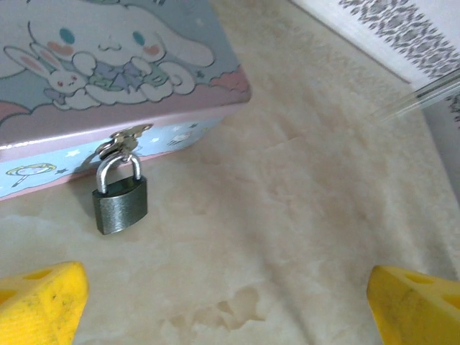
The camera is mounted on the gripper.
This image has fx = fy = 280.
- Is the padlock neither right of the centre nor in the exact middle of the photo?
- yes
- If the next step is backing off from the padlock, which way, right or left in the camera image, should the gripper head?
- right
